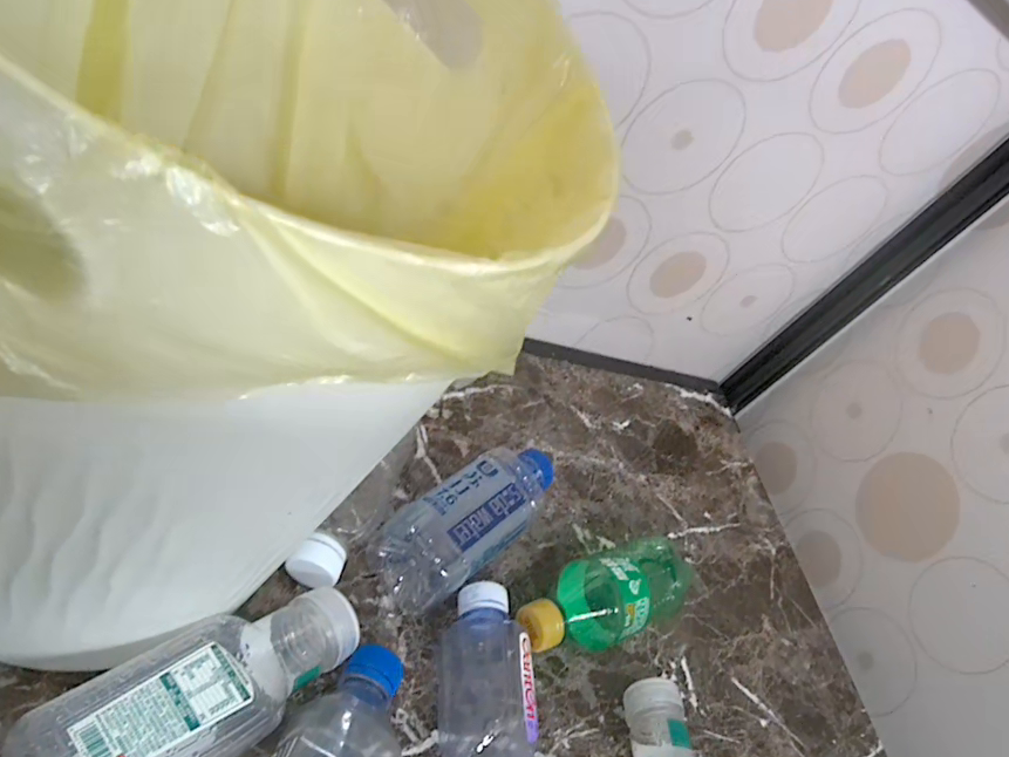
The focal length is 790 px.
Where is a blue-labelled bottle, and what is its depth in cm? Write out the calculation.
Pixel: (466, 520)
Edge pixels: (435, 489), (494, 558)
Apparent size = √((494 - 435)² + (558 - 489)²) = 91 px
Physical size ≈ 5.5 cm
Distance from the camera = focal length · physical size / apparent size = 790 · 5.5 / 91 = 47.7 cm
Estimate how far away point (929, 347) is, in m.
0.793
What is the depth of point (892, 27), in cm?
59.1
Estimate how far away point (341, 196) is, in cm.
41.5
